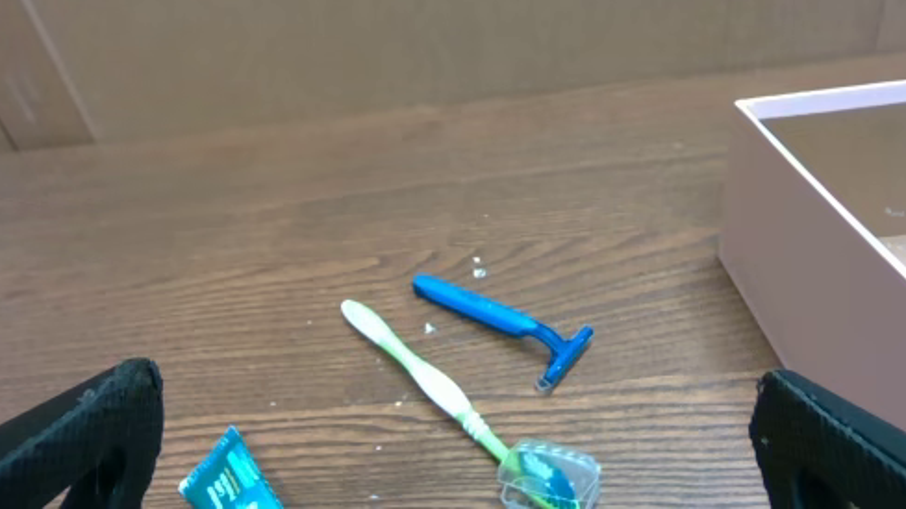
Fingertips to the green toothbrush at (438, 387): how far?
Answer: 21.2 centimeters in a straight line.
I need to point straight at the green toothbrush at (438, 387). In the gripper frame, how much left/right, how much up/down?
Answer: Shift 1.2 centimeters to the left and 15.0 centimeters down.
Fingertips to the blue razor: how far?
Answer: 25.6 centimeters in a straight line.
